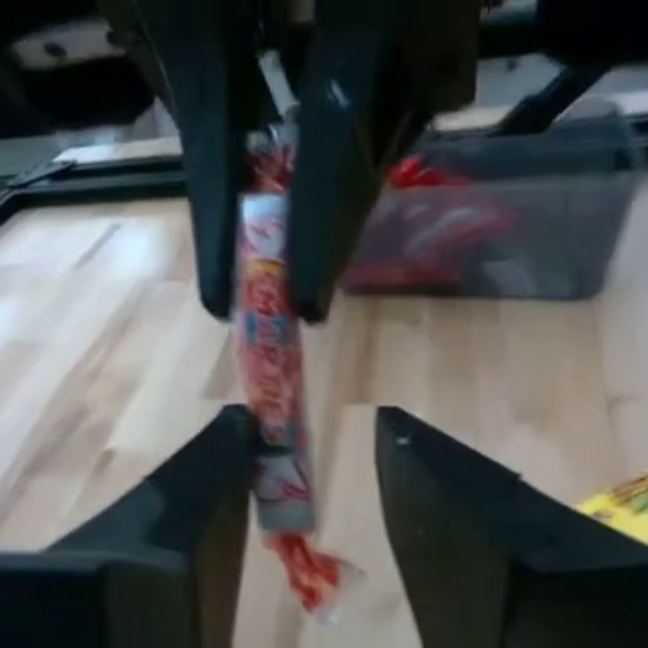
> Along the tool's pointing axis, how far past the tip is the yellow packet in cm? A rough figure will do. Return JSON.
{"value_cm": 9}
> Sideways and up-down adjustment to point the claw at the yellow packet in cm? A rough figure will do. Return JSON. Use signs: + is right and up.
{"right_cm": 14, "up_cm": -9}
